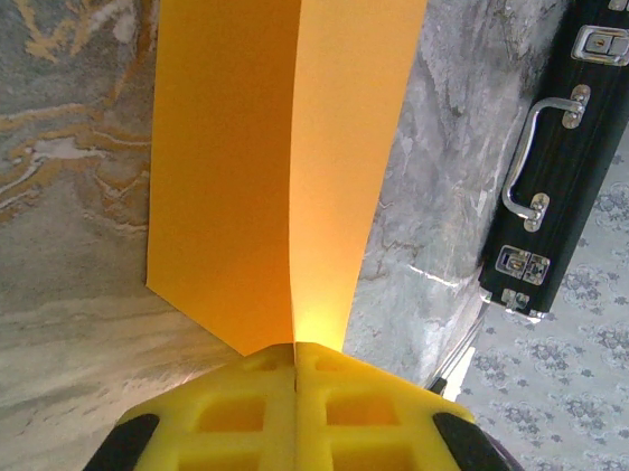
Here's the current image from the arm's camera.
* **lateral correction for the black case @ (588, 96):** right
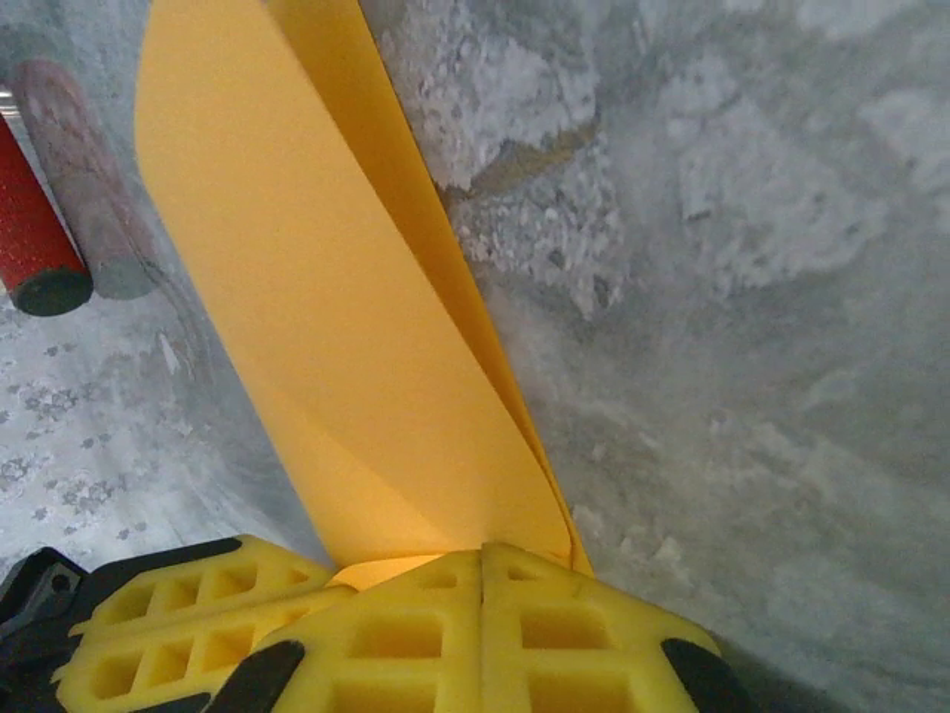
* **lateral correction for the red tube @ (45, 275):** left
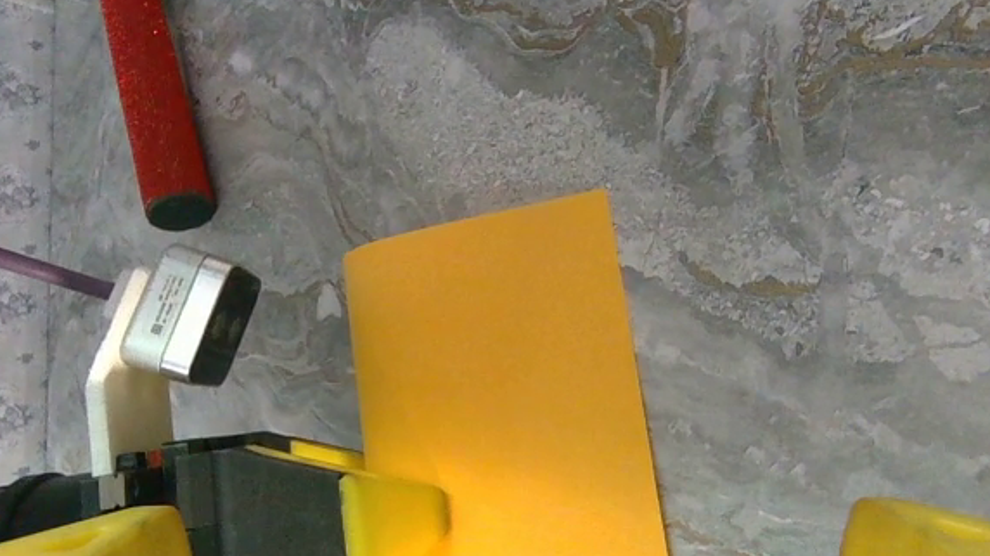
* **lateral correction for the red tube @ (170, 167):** left
